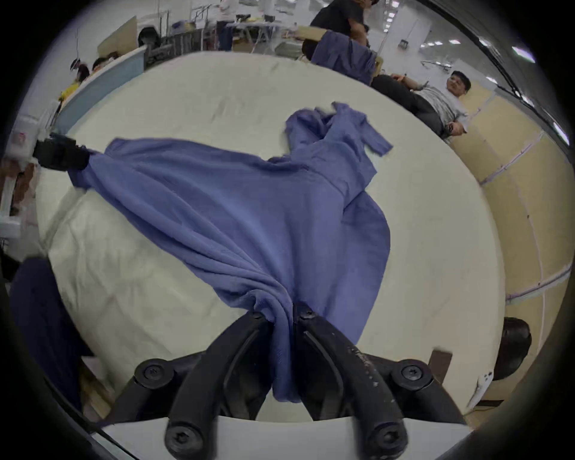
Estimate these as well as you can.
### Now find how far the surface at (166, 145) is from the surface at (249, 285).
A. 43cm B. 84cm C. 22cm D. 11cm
C.

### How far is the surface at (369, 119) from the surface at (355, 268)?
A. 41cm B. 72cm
A.

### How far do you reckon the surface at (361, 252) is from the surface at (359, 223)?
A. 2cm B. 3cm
B.

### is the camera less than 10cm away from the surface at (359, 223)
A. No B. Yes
A.

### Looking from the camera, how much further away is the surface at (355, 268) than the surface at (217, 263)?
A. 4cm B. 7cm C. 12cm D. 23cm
A.

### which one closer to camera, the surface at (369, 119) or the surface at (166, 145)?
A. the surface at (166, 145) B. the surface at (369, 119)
A.

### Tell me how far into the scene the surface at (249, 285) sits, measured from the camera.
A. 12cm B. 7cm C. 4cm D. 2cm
A.

